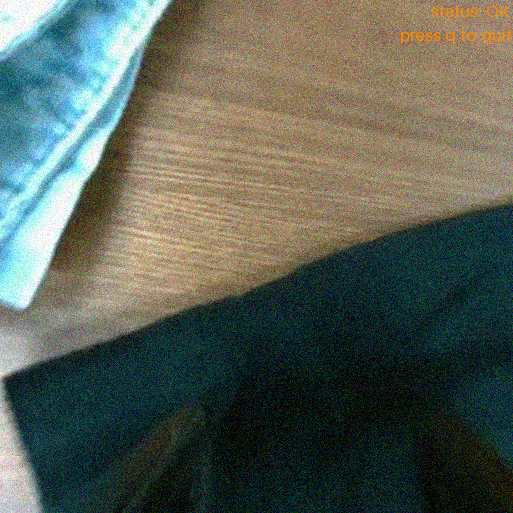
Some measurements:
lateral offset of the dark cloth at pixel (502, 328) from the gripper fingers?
Roughly 3.2 in to the right.
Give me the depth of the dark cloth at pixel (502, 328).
It's about 7.8 in away.
